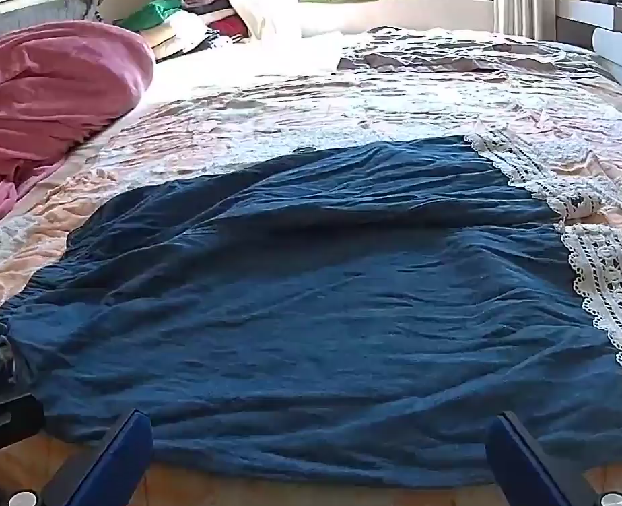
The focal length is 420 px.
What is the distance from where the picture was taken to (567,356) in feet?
0.61

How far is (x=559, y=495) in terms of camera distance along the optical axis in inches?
2.57

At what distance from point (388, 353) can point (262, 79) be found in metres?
0.93

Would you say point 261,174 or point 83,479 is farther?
point 261,174

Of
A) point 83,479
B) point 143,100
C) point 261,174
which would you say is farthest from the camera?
point 143,100

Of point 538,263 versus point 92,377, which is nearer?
point 92,377

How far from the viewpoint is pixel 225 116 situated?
74.9cm

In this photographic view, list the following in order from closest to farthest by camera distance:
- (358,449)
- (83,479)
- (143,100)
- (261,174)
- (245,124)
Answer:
(83,479), (358,449), (261,174), (245,124), (143,100)

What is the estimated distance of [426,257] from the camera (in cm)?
28.6

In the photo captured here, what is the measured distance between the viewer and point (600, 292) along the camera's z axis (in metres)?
0.23

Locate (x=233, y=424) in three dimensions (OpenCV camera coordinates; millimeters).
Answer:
(-40, 85, 192)

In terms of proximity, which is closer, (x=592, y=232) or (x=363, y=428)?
(x=363, y=428)

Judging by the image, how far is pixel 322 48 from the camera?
1376mm

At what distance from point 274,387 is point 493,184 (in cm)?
30.0

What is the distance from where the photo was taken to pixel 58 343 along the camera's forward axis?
22.5 centimetres

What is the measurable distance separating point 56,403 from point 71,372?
2.3cm

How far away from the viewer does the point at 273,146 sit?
556 millimetres

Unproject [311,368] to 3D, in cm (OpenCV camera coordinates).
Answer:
(0.0, 6.2, 21.6)

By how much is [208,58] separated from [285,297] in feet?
5.63

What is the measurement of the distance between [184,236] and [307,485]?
0.682 feet

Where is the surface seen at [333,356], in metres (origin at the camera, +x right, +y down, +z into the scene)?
(0.012, 0.056, 0.221)

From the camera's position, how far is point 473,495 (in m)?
0.15

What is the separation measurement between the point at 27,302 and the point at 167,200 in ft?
0.55
